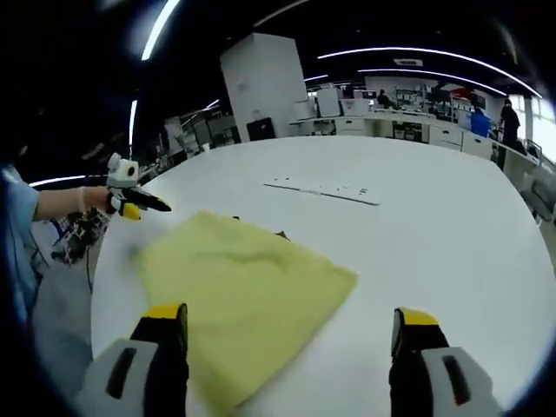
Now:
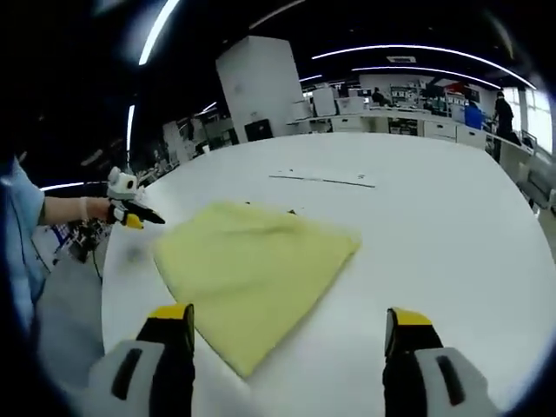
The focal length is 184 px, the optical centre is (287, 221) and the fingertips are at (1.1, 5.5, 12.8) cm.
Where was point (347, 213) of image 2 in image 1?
[345, 238]
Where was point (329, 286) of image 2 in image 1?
[324, 321]
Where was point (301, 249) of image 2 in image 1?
[292, 282]
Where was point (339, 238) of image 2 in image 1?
[333, 273]
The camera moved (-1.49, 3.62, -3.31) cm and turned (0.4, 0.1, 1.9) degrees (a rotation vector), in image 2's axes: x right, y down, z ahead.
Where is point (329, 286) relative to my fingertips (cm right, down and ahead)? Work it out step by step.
Match in image 1: (324, 321)
Lens distortion: too large to triangulate
Depth by eye ≈ 18.2 cm
Right of the camera ≈ 4.5 cm
Down from the camera ≈ 6.8 cm
From the fingertips = (right, down, depth) - fingertips = (4.5, 6.8, 18.2) - (1.1, 5.5, 12.8) = (3.4, 1.3, 5.4) cm
If I closed now, would that point be between the fingertips? no
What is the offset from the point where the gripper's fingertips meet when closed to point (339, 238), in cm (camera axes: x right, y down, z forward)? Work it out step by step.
Match in image 1: (333, 273)
Lens distortion: small
Corrected for the turn = (333, 273) rotated by (-0.4, -0.1, -1.9) degrees = (334, 273)
Shift in y = 273 - 238 = 35 px
Pixels from centre = 273 - 221 = 52 px
Depth = (focal length × move down - pixels from centre × move ahead) / shift = (184 × 3.62 - 52 × (-3.31)) / 35 = (666.08 - (-172.12)) / 35 = 838.2 / 35 = 23.9 cm
Right of the camera ≈ 7.0 cm
Down from the camera ≈ 2.2 cm
From the fingertips = (right, down, depth) - fingertips = (7.0, 2.2, 23.9) - (1.1, 5.5, 12.8) = (5.9, -3.3, 11.1) cm
If I closed now, would that point be between the fingertips? no
